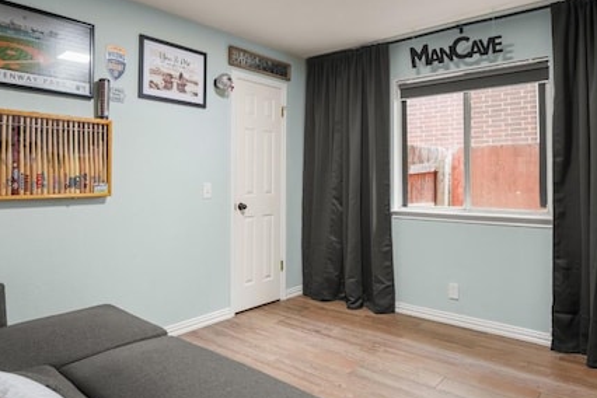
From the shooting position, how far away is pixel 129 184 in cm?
296

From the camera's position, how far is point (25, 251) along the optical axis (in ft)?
7.97

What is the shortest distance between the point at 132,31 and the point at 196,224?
1571 mm

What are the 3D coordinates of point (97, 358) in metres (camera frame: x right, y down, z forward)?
(-0.86, 0.68, 1.78)

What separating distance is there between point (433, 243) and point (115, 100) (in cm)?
289

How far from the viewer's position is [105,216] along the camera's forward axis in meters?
2.83

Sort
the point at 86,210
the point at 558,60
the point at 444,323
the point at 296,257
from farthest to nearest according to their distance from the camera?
the point at 296,257
the point at 444,323
the point at 558,60
the point at 86,210

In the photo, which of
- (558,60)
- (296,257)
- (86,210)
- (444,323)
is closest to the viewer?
(86,210)

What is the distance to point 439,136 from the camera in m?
4.02

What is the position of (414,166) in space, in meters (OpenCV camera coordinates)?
(1.08, -0.32, 4.18)

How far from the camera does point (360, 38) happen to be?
3980mm

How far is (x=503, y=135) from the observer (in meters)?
3.69

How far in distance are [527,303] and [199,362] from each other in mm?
2816

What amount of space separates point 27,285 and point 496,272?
3.43 meters

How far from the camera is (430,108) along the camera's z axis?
4.05 m

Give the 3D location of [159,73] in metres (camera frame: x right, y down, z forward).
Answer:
(-1.07, -0.96, 3.11)

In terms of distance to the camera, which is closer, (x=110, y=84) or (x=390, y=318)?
(x=110, y=84)

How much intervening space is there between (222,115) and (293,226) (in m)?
1.50

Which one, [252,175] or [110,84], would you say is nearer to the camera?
[110,84]

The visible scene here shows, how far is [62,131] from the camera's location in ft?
8.24

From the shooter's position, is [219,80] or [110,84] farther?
[219,80]

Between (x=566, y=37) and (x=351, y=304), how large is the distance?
9.10 feet

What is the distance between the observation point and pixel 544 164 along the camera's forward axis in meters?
3.51
